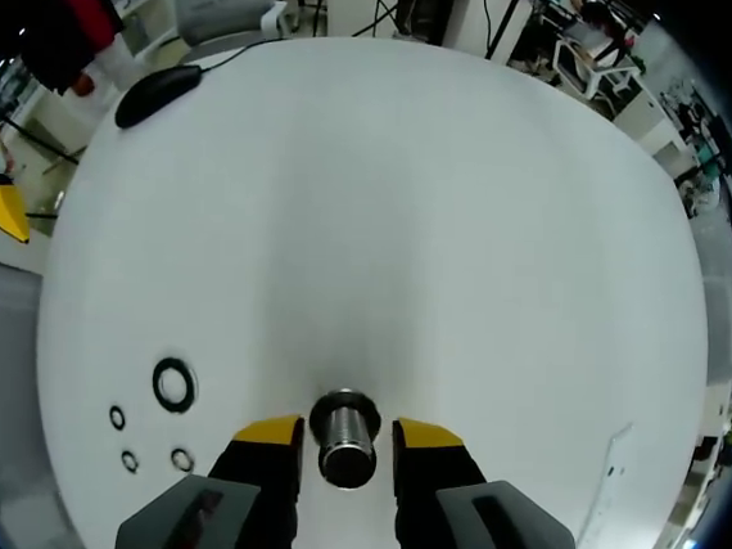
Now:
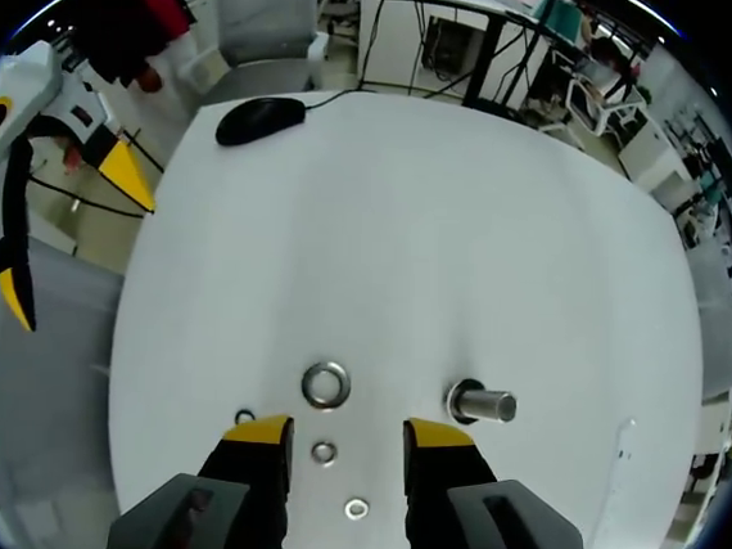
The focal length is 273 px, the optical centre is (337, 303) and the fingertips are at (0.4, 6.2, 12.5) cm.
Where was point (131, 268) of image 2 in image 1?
[47, 268]
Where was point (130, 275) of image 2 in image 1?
[46, 276]
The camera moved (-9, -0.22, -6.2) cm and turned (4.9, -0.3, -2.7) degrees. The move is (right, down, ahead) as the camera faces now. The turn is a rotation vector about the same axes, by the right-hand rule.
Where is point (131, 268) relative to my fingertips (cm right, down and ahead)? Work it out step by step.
Same point in image 1: (47, 268)
Lens distortion: too large to triangulate
Estimated depth ≈ 22.6 cm
Right of the camera ≈ -21.7 cm
Down from the camera ≈ -3.7 cm
From the fingertips = (right, down, depth) - fingertips = (-21.7, -3.7, 22.6) - (0.4, 6.2, 12.5) = (-22.1, -9.9, 10.1) cm
Between the fingers? no
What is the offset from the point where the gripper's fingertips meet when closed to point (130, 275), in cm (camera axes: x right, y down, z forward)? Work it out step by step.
Same point in image 1: (46, 276)
Lens distortion: too large to triangulate
Estimated depth ≈ 22.4 cm
Right of the camera ≈ -21.6 cm
Down from the camera ≈ -2.9 cm
From the fingertips = (right, down, depth) - fingertips = (-21.6, -2.9, 22.4) - (0.4, 6.2, 12.5) = (-22.0, -9.1, 9.9) cm
Between the fingers? no
